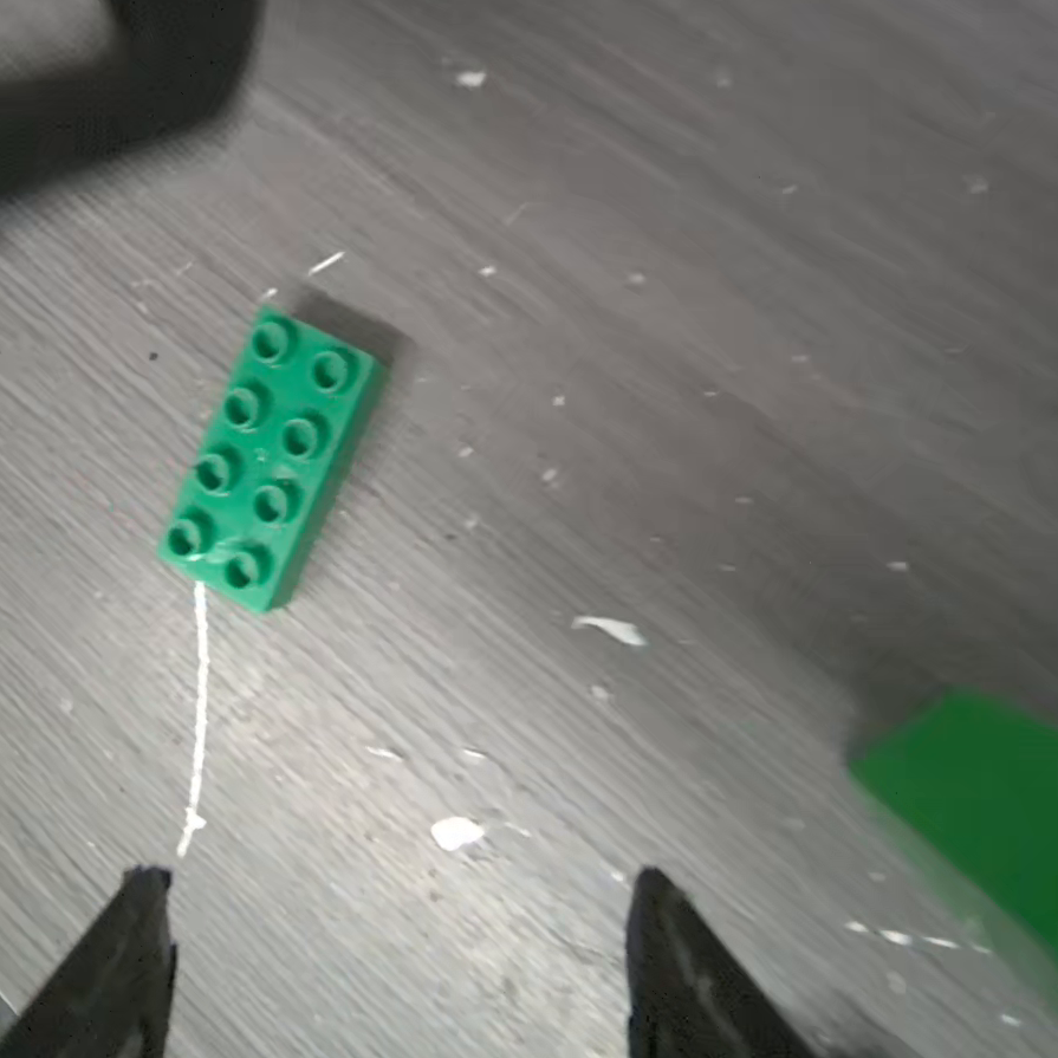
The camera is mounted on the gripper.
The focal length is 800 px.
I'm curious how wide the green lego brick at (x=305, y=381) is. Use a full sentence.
The breadth of the green lego brick at (x=305, y=381) is about 34 mm.
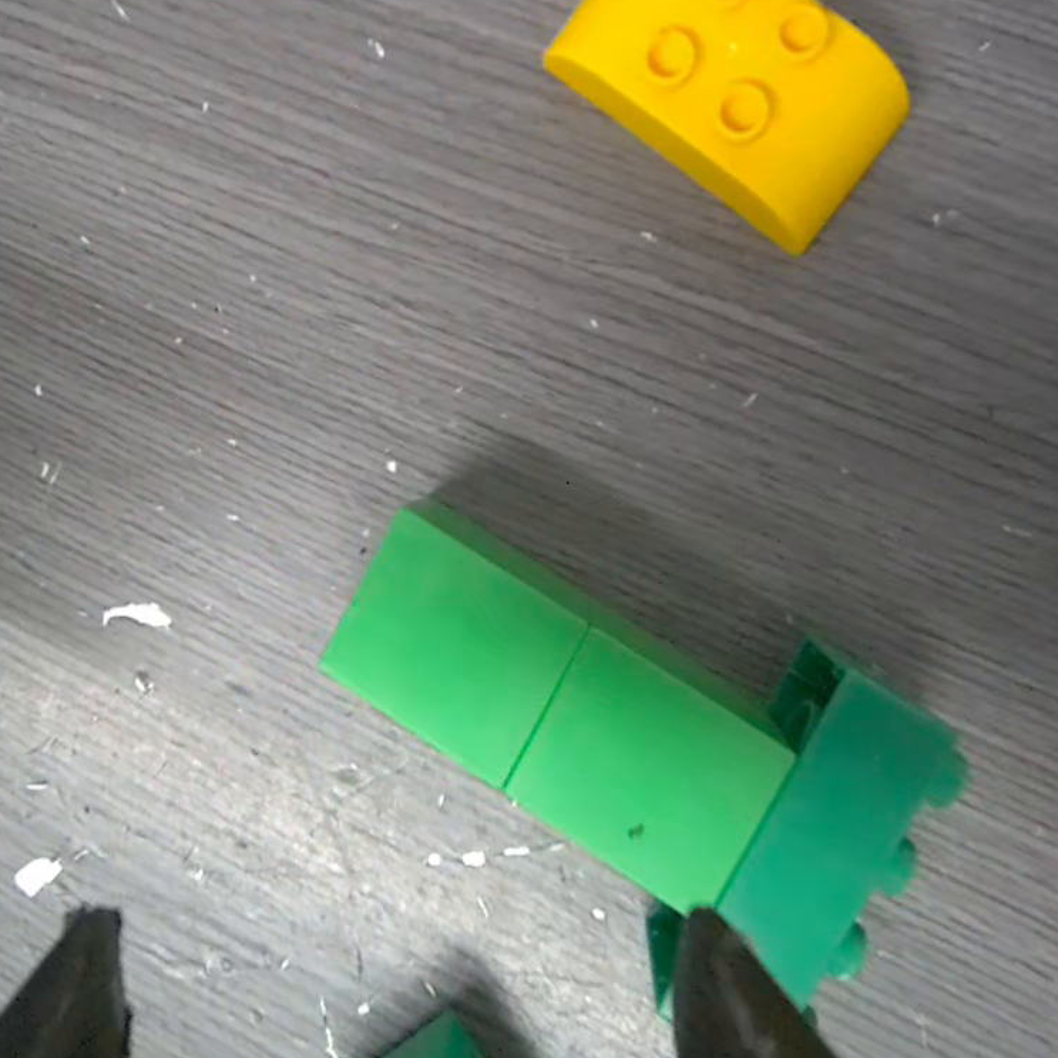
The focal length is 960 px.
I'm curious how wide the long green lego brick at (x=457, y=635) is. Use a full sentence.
The breadth of the long green lego brick at (x=457, y=635) is about 37 mm.
